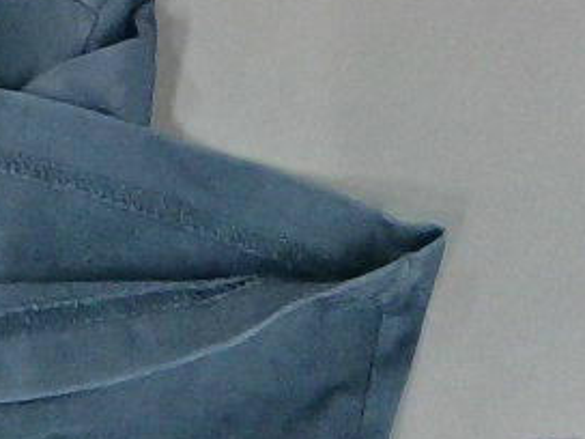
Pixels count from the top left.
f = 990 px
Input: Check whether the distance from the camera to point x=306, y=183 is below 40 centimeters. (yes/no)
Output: Yes.
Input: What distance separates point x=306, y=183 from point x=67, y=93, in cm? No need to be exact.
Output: 7 centimeters.
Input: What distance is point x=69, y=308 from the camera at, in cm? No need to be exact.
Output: 26 centimeters.
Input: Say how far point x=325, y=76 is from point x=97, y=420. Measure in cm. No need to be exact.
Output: 11 centimeters.
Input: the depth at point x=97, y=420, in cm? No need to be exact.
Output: 26 centimeters.
